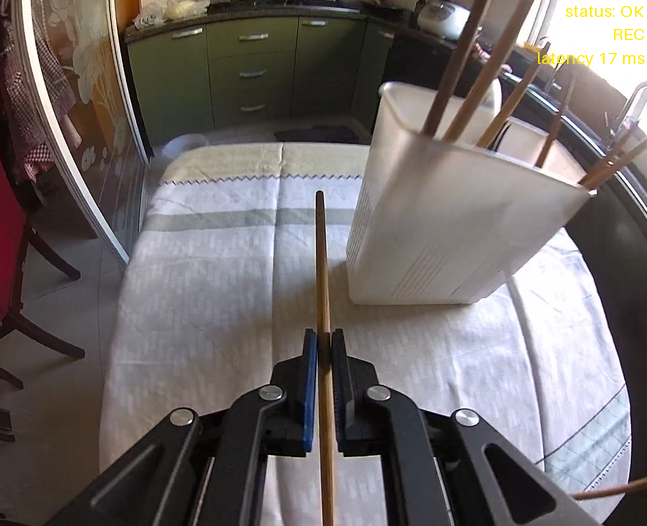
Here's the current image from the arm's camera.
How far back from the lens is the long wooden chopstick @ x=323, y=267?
6 inches

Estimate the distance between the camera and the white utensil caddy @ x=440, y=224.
6 inches

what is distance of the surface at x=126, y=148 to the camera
39 inches

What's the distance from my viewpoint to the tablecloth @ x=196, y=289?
9 inches

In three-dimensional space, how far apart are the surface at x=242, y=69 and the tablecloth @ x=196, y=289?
58 inches

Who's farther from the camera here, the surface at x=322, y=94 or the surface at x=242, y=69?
The surface at x=322, y=94

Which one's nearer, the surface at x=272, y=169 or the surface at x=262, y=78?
The surface at x=272, y=169

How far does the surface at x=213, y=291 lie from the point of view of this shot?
9 inches

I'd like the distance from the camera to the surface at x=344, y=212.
11 inches

